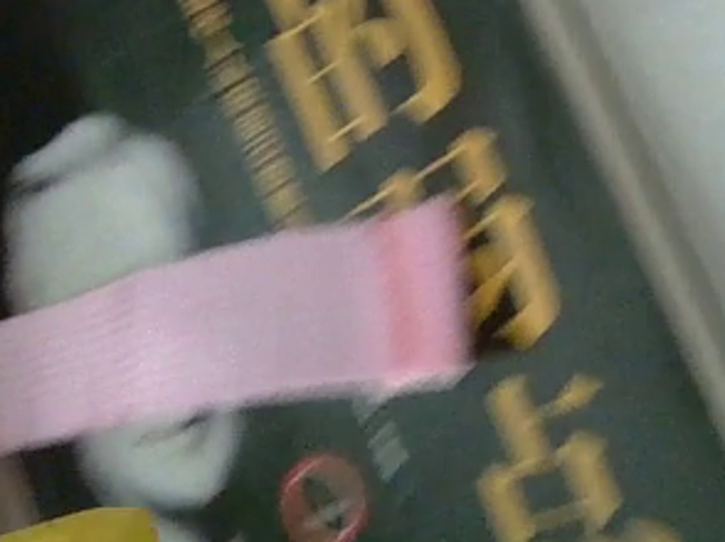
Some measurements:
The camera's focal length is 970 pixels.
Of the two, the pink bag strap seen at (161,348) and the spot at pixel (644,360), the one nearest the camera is the spot at pixel (644,360).
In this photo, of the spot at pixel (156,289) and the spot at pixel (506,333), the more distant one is the spot at pixel (156,289).
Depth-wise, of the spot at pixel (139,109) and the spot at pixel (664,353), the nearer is the spot at pixel (664,353).
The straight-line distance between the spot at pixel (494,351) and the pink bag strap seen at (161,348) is 6 centimetres.
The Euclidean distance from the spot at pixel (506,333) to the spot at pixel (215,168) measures 6 centimetres.
